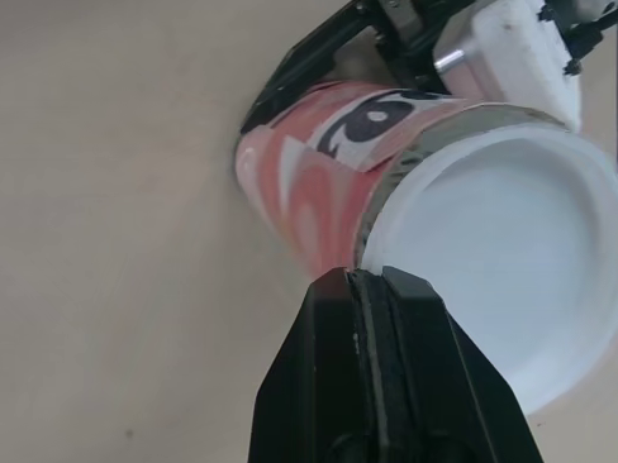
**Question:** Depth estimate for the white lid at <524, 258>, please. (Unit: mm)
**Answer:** 120 mm

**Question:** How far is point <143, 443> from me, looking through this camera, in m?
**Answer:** 0.260 m

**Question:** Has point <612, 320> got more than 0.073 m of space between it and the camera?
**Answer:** yes

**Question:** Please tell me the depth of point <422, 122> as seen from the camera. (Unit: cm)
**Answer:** 10.9 cm

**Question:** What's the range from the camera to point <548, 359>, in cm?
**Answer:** 12.4 cm

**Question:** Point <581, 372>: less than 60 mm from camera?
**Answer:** no

